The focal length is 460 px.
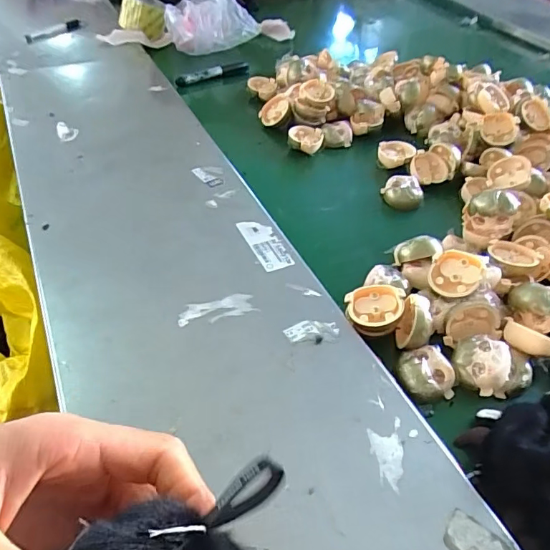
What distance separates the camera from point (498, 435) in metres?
0.333

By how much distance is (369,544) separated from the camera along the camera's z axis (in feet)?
0.939

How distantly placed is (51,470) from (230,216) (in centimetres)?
35.9

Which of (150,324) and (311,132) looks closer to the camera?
(150,324)

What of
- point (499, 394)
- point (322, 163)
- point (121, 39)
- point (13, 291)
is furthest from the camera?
point (121, 39)

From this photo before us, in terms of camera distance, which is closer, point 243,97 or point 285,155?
point 285,155

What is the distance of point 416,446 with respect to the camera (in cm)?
33.2

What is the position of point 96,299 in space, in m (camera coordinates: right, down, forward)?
(-0.163, 0.023, 0.421)

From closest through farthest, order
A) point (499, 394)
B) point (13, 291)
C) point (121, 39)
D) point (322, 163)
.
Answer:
point (499, 394), point (13, 291), point (322, 163), point (121, 39)

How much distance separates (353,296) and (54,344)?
265 mm

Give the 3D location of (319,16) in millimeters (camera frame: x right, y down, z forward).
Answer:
(133, -772, 1374)

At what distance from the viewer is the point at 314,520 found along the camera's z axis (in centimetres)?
29.3

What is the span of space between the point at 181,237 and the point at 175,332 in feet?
0.420

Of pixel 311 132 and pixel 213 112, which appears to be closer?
pixel 311 132

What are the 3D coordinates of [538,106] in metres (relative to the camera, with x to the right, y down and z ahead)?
(0.374, -0.240, 0.655)

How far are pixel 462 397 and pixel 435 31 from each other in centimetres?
115.1

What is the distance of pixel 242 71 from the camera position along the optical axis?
2.692ft

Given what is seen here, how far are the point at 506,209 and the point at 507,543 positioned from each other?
358mm

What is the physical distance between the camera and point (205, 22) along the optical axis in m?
0.869

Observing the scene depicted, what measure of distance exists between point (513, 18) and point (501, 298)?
3.055ft

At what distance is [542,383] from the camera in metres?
0.397

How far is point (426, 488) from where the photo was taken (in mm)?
311

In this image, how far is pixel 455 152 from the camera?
0.606 meters
